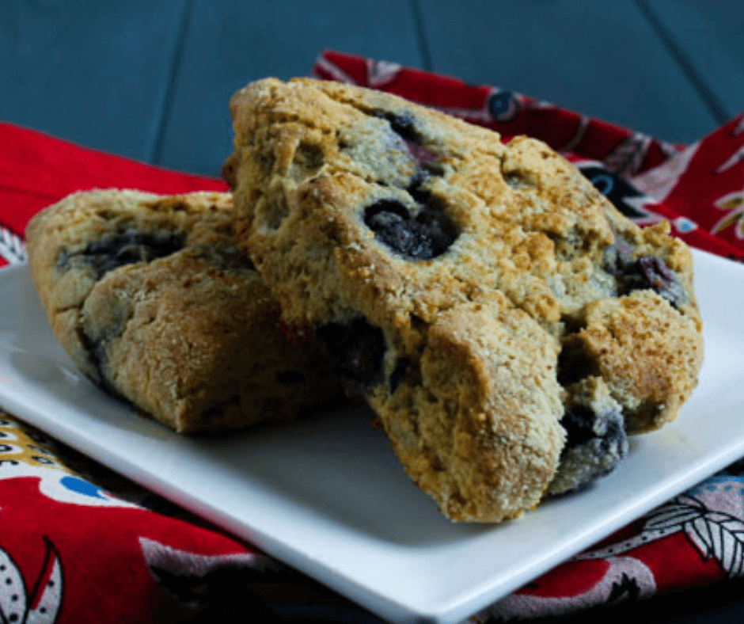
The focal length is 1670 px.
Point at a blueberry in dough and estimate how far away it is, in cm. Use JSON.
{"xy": [590, 437], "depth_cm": 27.2}
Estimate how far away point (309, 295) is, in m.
0.282
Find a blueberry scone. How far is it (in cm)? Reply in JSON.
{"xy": [465, 288], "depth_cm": 27.7}
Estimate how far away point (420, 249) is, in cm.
28.4
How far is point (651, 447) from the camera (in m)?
0.288
